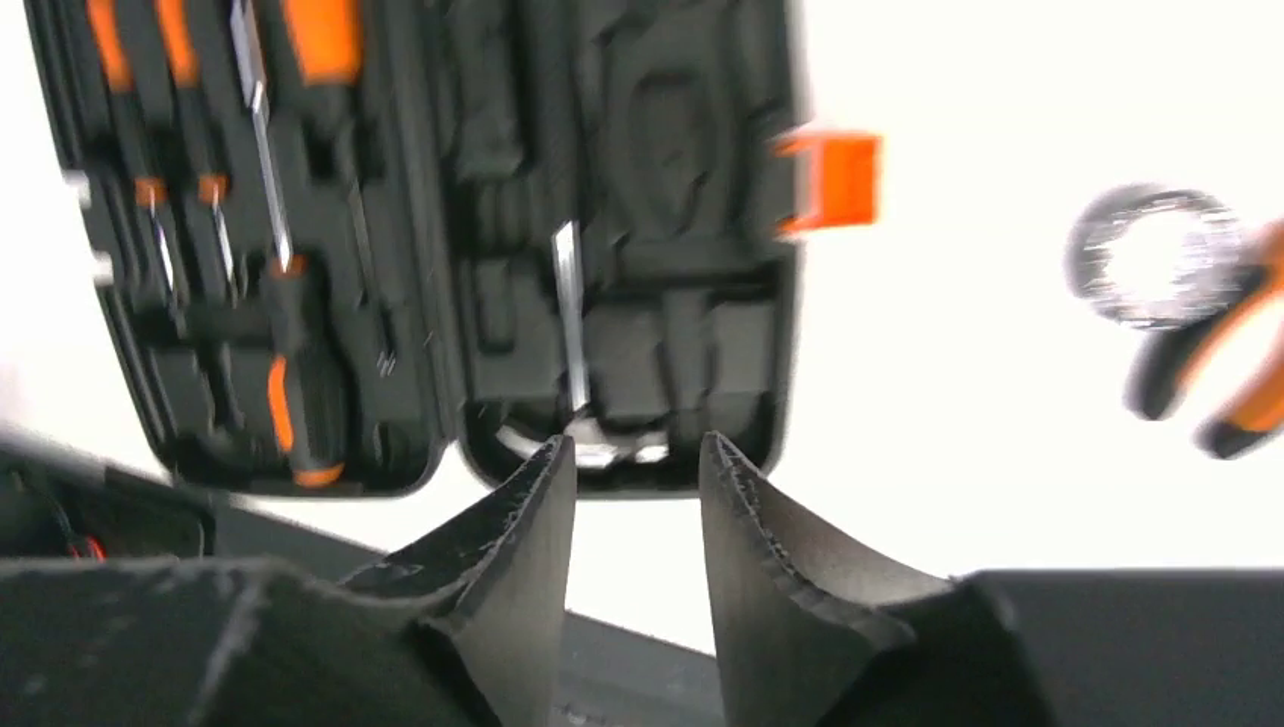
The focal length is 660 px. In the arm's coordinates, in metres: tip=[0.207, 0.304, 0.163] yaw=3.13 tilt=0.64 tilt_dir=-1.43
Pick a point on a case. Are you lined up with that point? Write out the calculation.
Case: at (671, 120)
Spot straight below the gripper: (677, 333)
Offset right in the picture ≈ -0.003 m
Offset up in the picture ≈ 0.086 m
Picture right, in the arm's axes = (cos(yaw), sin(yaw)) = (cos(3.13), sin(3.13)) = (-1.000, 0.012)
Picture up, in the arm's axes = (-sin(yaw), cos(yaw)) = (-0.012, -1.000)
Move = offset right × picture right + offset up × picture up = -0.003 × (-1.000, 0.012) + 0.086 × (-0.012, -1.000) = (0.002, -0.086) m
New position = tip + move = (0.207, 0.304) + (0.002, -0.086) = (0.209, 0.218) m
Distance to move = √(0.002² + (-0.086)²) = 0.086 m
Lined up (within 0.02 m)? 0.086 ≥ 0.02, so no
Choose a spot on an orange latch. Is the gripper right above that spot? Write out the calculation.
Orange latch: at (841, 152)
Spot straight below the gripper: (677, 333)
Offset right in the picture ≈ 0.064 m
Offset up in the picture ≈ 0.074 m
Picture right, in the arm's axes = (cos(yaw), sin(yaw)) = (cos(3.13), sin(3.13)) = (-1.000, 0.012)
Picture up, in the arm's axes = (-sin(yaw), cos(yaw)) = (-0.012, -1.000)
Move = offset right × picture right + offset up × picture up = 0.064 × (-1.000, 0.012) + 0.074 × (-0.012, -1.000) = (-0.065, -0.073) m
New position = tip + move = (0.207, 0.304) + (-0.065, -0.073) = (0.142, 0.231) m
Distance to move = √((-0.065)² + (-0.073)²) = 0.098 m
Lined up (within 0.02 m)? 0.098 ≥ 0.02, so no
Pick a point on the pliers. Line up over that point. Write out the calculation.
Pliers: at (1249, 420)
Spot straight below the gripper: (677, 333)
Offset right in the picture ≈ 0.237 m
Offset up in the picture ≈ -0.033 m
Picture right, in the arm's axes = (cos(yaw), sin(yaw)) = (cos(3.13), sin(3.13)) = (-1.000, 0.012)
Picture up, in the arm's axes = (-sin(yaw), cos(yaw)) = (-0.012, -1.000)
Move = offset right × picture right + offset up × picture up = 0.237 × (-1.000, 0.012) + (-0.033) × (-0.012, -1.000) = (-0.237, 0.036) m
New position = tip + move = (0.207, 0.304) + (-0.237, 0.036) = (-0.030, 0.340) m
Distance to move = √((-0.237)² + 0.036²) = 0.240 m
Lined up before moving (within 0.02 m)? 0.240 ≥ 0.02, so no
